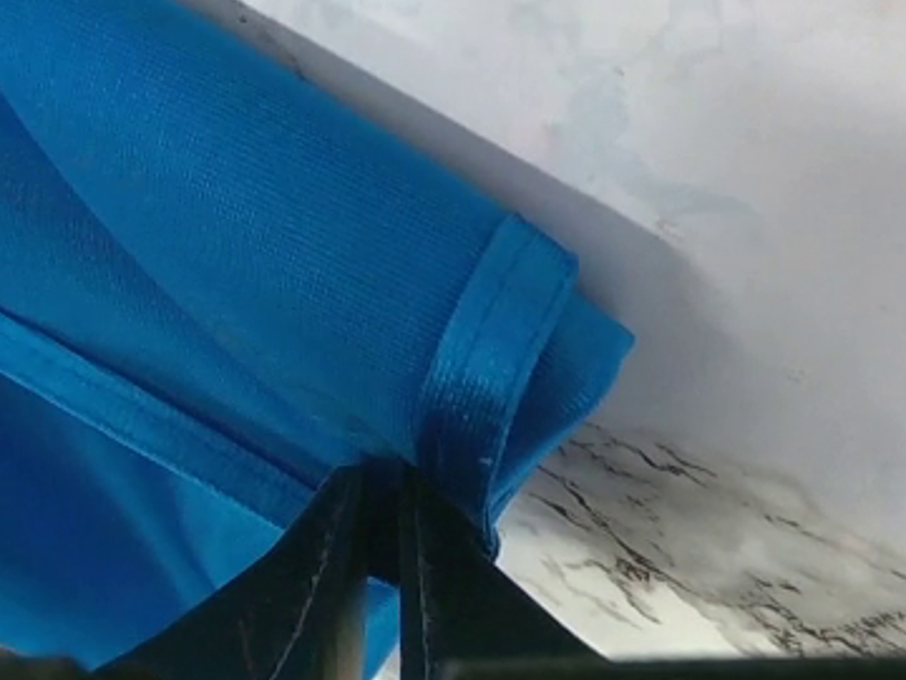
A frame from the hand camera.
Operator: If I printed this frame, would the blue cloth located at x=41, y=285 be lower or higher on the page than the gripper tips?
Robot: higher
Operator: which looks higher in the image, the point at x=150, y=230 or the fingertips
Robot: the point at x=150, y=230
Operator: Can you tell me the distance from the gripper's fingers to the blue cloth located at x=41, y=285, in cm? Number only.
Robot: 5.7
